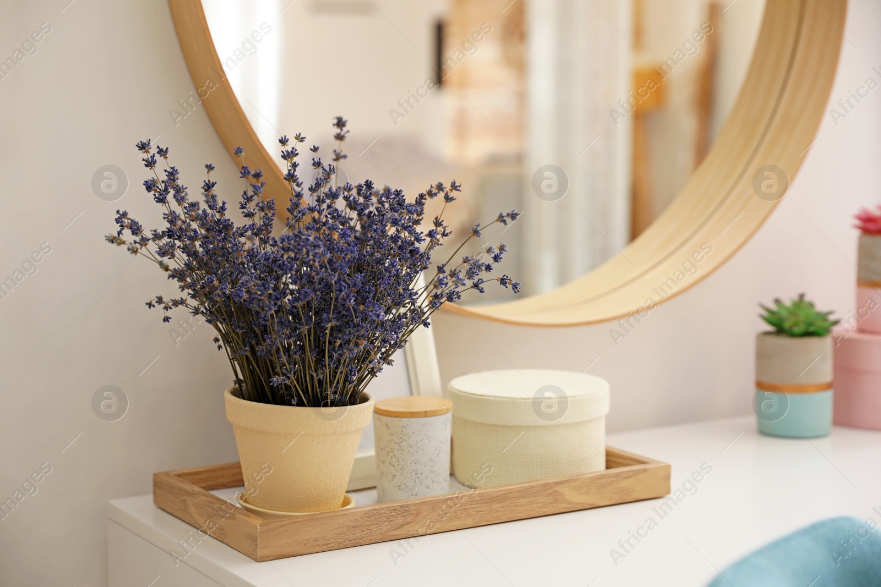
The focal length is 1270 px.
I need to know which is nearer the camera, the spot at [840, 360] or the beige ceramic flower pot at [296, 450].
It's the beige ceramic flower pot at [296, 450].
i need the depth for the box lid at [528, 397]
Roughly 43.0 inches from the viewpoint.
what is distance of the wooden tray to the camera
39.4 inches, roughly.
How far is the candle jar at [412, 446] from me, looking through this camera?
41.4 inches.
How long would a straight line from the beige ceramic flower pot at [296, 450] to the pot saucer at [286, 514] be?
Around 2.1 inches, point to point.
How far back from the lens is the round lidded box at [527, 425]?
Approximately 42.9 inches.
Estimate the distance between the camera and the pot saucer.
Depth: 38.8 inches.
